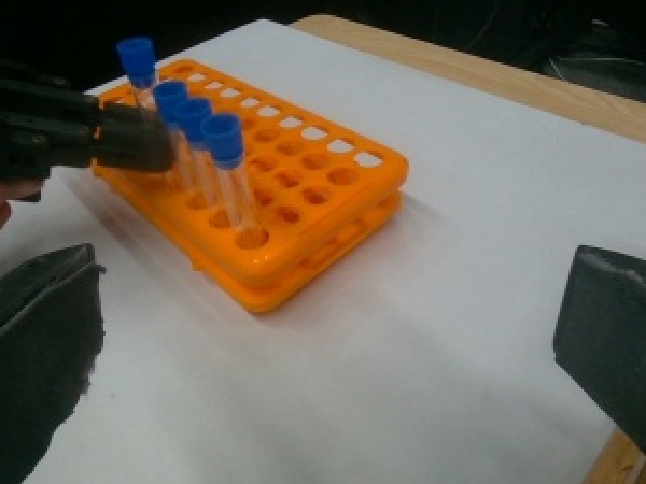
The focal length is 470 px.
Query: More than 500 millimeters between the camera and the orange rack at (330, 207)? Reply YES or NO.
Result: NO
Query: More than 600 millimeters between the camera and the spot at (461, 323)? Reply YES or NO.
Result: NO
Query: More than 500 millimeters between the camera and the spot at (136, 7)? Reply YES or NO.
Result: YES
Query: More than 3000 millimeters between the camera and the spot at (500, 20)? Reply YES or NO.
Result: NO
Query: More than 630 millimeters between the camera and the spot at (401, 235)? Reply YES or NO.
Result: NO
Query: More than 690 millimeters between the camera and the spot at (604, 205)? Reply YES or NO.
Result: NO
